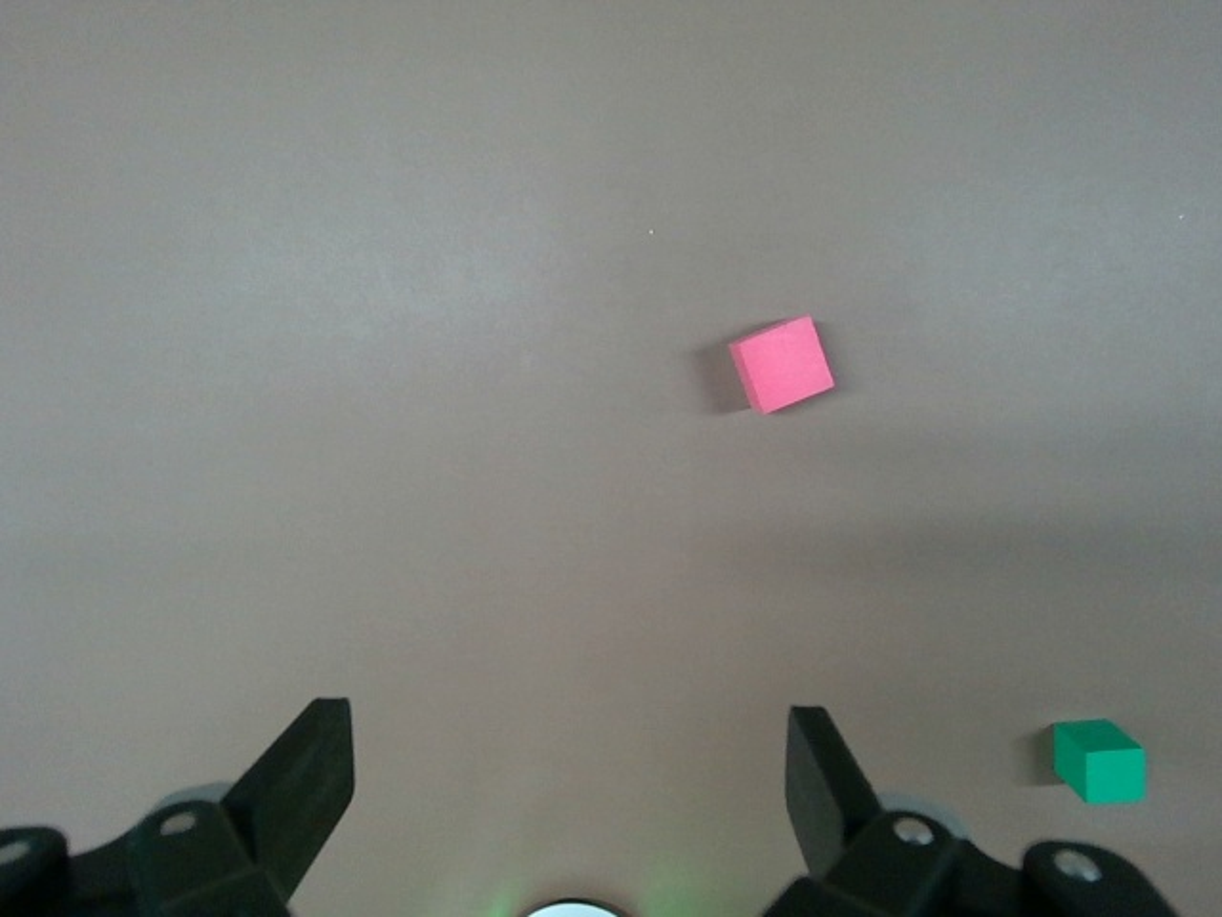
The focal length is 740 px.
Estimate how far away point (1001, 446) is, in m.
0.64
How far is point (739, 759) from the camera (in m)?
0.69
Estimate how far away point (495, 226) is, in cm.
61.8
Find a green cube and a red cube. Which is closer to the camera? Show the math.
Green cube: pixel (1098, 759), depth: about 62.9 cm
Red cube: pixel (783, 365), depth: about 57.1 cm
Compare the depths: 57.1 < 62.9
Closer: red cube
